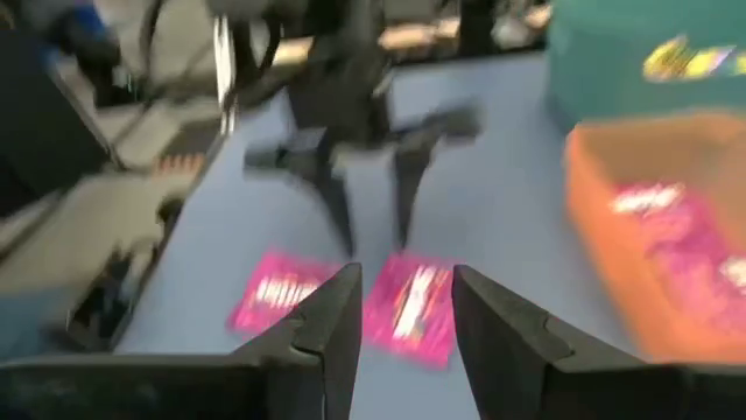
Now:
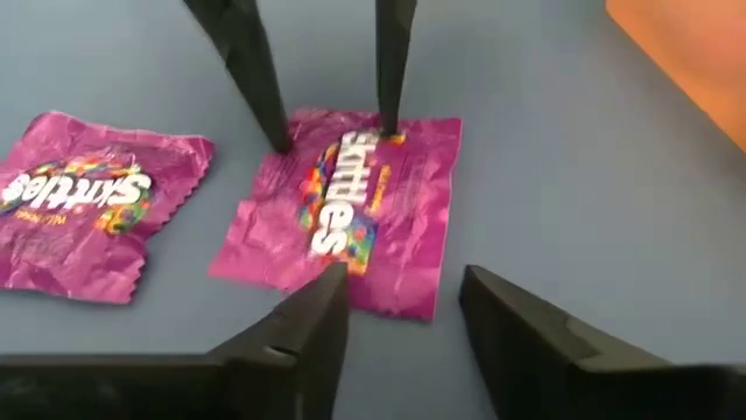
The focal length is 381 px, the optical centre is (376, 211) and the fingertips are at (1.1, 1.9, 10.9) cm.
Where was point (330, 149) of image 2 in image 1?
[408, 281]
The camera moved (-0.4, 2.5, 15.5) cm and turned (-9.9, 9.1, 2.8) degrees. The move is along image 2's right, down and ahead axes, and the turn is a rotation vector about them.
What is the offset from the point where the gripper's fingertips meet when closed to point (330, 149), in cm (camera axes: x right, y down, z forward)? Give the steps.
Same point in image 1: (408, 281)
Lens distortion: small
Corrected for the turn = (408, 281) rotated by (9.9, -9.1, -2.8) degrees = (349, 214)
Parallax in y = 214 - 149 = 65 px
Pixels from centre = 214 - 211 = 3 px
Depth = (focal length × move down - pixels from centre × move ahead) / parallax = (381 × 2.5 - 3 × 15.5) / 65 = (952.5 - 46.5) / 65 = 906 / 65 = 13.9 cm
Right of the camera = (x - centre x) × depth / focal length = (330 - 376) × 13.9 / 381 = -1.7 cm
Down from the camera = (y - centre y) × depth / focal length = (149 - 211) × 13.9 / 381 = -2.3 cm
From the fingertips = (right, down, depth) - fingertips = (-1.7, -2.3, 13.9) - (1.1, 1.9, 10.9) = (-2.8, -4.2, 3.0) cm
Between the fingers? no
